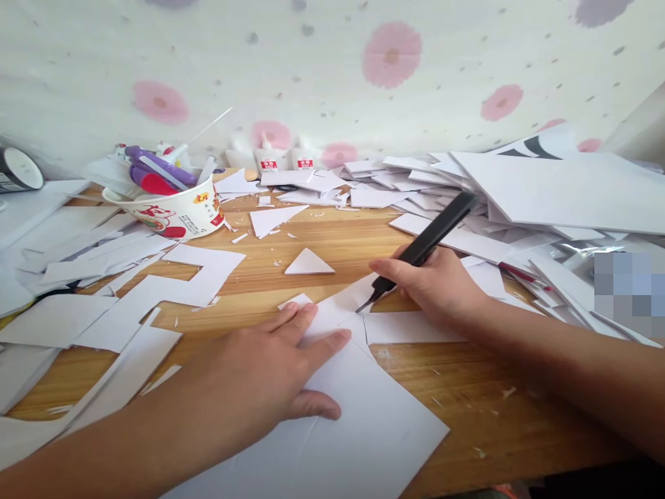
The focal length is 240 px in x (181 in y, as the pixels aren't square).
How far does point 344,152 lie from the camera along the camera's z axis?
508 millimetres

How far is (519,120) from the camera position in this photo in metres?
0.494

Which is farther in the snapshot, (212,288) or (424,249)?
(212,288)

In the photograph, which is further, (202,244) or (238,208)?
(238,208)

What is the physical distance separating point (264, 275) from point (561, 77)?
0.692 m

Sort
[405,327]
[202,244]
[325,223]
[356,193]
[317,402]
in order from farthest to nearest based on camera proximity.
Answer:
1. [356,193]
2. [325,223]
3. [202,244]
4. [405,327]
5. [317,402]

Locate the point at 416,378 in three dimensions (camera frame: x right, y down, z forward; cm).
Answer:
(7.3, 14.7, 20.4)

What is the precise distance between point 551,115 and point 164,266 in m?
0.805

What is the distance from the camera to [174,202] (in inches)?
11.19

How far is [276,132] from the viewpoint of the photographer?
1.477 feet

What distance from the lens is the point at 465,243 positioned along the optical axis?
0.322 metres

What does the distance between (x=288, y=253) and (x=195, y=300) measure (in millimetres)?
127

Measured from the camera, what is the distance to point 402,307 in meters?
0.254

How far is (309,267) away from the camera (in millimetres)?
296

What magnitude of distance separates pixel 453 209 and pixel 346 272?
0.153 m

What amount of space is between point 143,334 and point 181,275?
8.8 cm

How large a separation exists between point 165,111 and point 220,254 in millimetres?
344

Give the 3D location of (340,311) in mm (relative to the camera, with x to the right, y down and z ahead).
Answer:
(9, 86, 248)

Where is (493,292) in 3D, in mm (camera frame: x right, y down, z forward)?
(184, 65, 270)

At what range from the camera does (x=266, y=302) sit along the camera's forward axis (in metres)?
0.263

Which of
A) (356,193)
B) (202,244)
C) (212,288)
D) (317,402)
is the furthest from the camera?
(356,193)

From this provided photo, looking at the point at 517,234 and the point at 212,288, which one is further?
the point at 517,234

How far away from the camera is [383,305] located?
255mm
